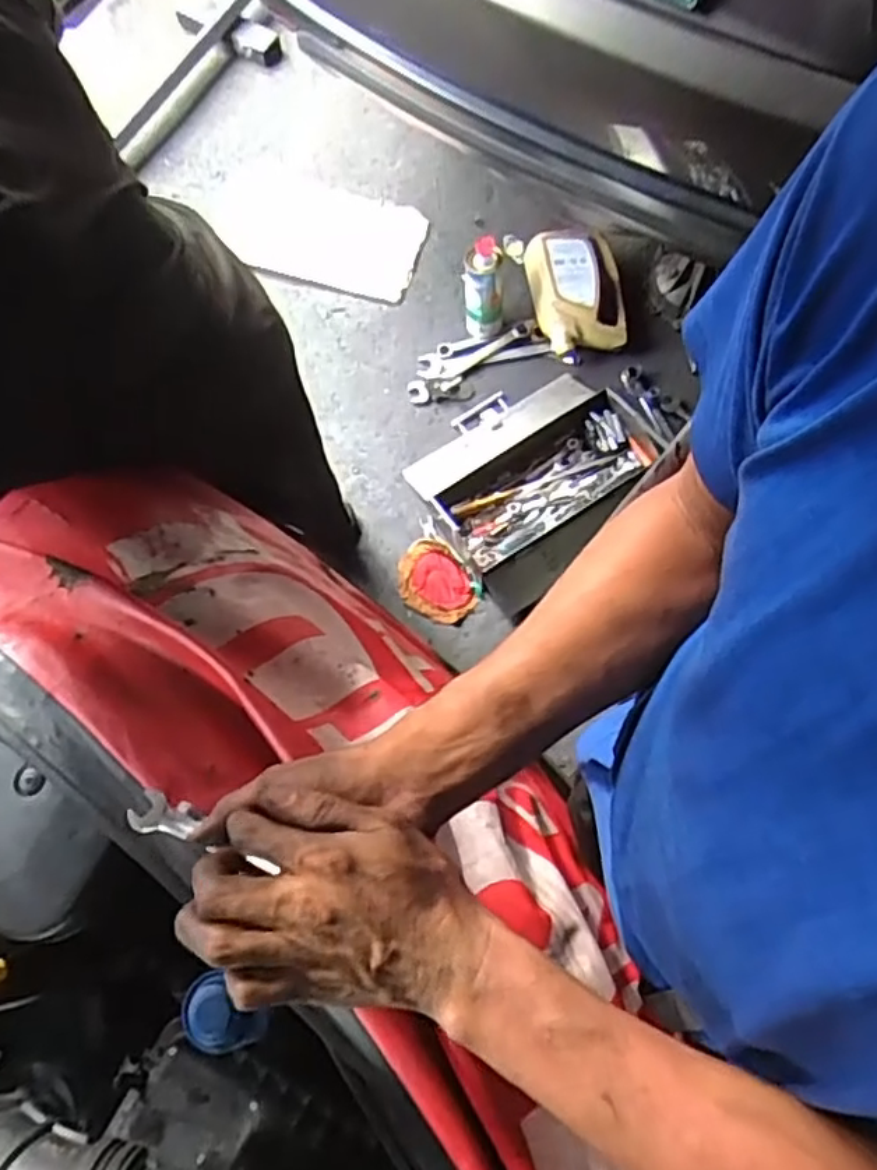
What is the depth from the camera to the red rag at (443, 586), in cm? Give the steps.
Edge pixels: (438, 540), (438, 624)
True span parallel to the image plane ≈ 18.4 cm
Span in pixels = 624 − 540 = 84 px
Focal length ≈ 830 px
Depth = focal length × true span / span in pixels = 830 × 18.4 / 84 = 181.8 cm
